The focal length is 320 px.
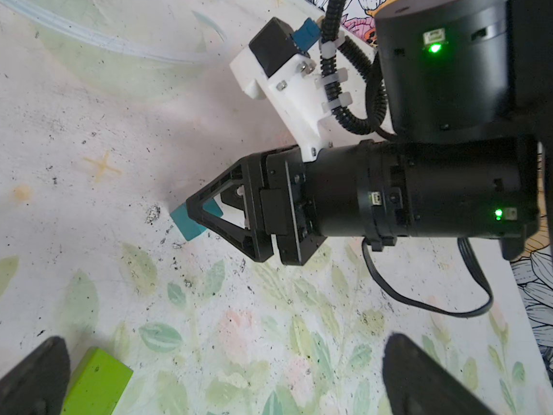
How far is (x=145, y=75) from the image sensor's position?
32.0 cm

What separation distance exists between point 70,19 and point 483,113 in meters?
0.349

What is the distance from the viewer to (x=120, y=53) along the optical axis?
0.308 m

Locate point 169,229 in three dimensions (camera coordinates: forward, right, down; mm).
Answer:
(289, -99, 18)

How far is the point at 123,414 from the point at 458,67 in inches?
10.93

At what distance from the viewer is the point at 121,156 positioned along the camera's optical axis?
278mm

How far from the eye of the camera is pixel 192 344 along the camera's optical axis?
275 mm

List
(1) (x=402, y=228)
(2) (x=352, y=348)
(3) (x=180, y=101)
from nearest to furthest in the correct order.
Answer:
(1) (x=402, y=228) < (3) (x=180, y=101) < (2) (x=352, y=348)

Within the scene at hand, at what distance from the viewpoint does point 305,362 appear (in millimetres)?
343

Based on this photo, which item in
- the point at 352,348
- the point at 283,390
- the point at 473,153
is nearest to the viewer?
the point at 473,153

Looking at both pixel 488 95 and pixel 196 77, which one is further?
pixel 196 77

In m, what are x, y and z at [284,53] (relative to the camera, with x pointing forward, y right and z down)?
(0.205, 0.005, -0.094)

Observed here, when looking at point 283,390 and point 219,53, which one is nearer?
point 283,390

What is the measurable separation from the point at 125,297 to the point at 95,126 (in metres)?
0.144

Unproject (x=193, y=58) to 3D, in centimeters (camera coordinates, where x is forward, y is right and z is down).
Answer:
(37.0, -10.1, -17.0)

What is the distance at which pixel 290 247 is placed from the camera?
0.669ft

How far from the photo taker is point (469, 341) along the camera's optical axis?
0.549 m

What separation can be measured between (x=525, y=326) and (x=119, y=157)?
29.39 inches

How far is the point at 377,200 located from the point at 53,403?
170 mm

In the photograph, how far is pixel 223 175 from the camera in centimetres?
22.7

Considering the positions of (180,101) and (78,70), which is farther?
(180,101)

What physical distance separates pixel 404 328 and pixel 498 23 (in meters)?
0.395

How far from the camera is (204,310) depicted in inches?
11.40
